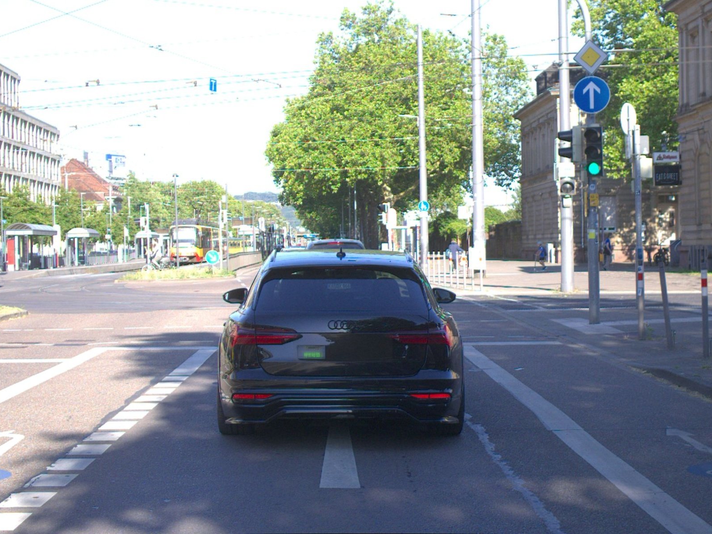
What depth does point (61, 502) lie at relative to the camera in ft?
29.3

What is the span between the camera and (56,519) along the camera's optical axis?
27.5 feet

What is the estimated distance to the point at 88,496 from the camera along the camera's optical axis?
359 inches

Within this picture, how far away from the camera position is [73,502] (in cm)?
898

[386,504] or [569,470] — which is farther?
[569,470]

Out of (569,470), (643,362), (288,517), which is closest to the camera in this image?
(288,517)

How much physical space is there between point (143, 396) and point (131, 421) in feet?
6.48

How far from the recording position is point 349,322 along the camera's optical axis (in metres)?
10.6

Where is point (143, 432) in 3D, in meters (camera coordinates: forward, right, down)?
(12.01, -1.68, 1.30)

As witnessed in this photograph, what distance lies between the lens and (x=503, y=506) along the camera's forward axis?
8.85m

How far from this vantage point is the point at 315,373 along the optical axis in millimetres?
10489

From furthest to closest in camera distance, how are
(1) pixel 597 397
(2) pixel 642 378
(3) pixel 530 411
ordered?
1. (2) pixel 642 378
2. (1) pixel 597 397
3. (3) pixel 530 411

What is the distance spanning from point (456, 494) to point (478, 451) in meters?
1.87

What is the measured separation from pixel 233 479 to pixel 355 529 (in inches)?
70.6

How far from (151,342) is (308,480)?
1309 centimetres

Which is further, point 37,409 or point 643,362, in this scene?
point 643,362

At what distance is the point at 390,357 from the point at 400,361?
0.12 meters

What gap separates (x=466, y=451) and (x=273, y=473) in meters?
1.54

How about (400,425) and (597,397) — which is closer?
(400,425)

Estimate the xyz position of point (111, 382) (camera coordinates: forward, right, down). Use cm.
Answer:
(1630, -261, 122)

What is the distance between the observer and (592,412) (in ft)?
43.3

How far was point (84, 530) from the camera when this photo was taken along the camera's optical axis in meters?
8.17

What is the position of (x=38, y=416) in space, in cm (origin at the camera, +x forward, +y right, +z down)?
(1313, -273, 128)
